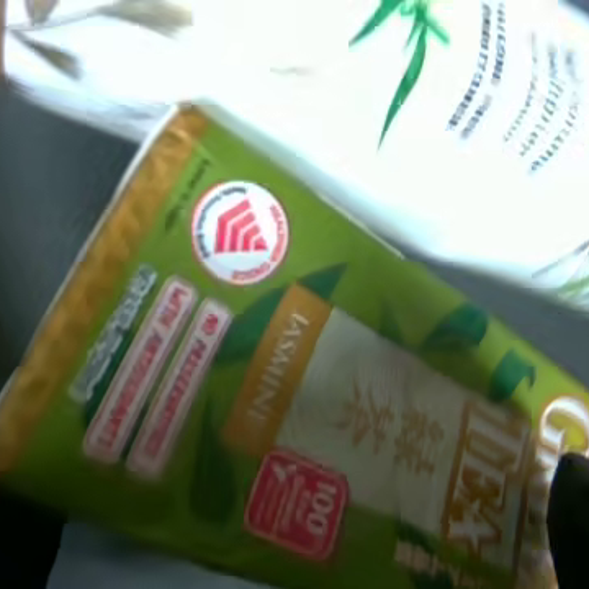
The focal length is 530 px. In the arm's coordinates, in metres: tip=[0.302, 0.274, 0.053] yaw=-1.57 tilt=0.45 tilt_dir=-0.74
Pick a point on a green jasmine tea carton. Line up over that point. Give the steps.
Green jasmine tea carton: pixel (262, 360)
Going straight down, the gripper lands at: (294, 484)
Offset right in the picture ≈ -0.009 m
Offset up in the picture ≈ 0.027 m
Picture right, in the arm's axes = (cos(yaw), sin(yaw)) = (cos(-1.57), sin(-1.57)) = (0.001, -1.000)
Picture up, in the arm's axes = (-sin(yaw), cos(yaw)) = (1.000, 0.001)
Move = offset right * picture right + offset up * picture up = -0.009 * (0.001, -1.000) + 0.027 * (1.000, 0.001) = (0.027, 0.009) m
Goal = tip + move = (0.302, 0.274) + (0.027, 0.009) = (0.329, 0.283) m
Distance to move = sqrt(0.027^2 + 0.009^2) = 0.028 m
Lined up before moving (within 0.02 m)? 0.028 >= 0.02, so no
